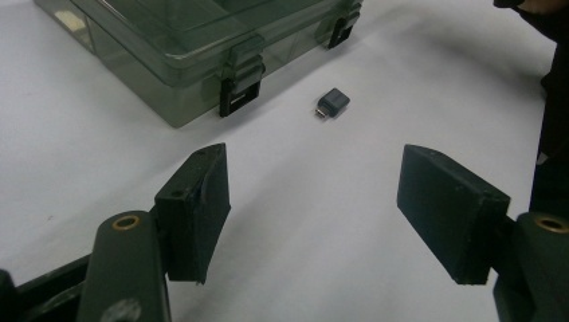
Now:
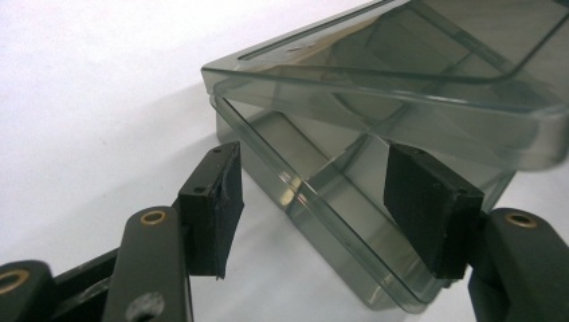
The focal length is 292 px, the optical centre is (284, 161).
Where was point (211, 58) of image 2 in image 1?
out of view
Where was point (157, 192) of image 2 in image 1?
out of view
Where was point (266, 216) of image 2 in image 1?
[78, 62]
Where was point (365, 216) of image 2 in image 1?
hidden
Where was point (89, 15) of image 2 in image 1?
out of view
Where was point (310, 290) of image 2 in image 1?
[115, 115]
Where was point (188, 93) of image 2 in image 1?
out of view
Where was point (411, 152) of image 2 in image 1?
on the gripper
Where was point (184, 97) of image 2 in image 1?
out of view
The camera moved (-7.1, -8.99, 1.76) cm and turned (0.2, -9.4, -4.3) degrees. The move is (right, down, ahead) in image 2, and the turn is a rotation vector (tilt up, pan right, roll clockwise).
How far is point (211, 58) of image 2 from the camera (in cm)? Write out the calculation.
In image 1: out of view, so can't triangulate
Depth ~ 21.1 cm
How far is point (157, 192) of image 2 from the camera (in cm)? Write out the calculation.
In image 1: out of view, so can't triangulate
Depth ~ 15.1 cm
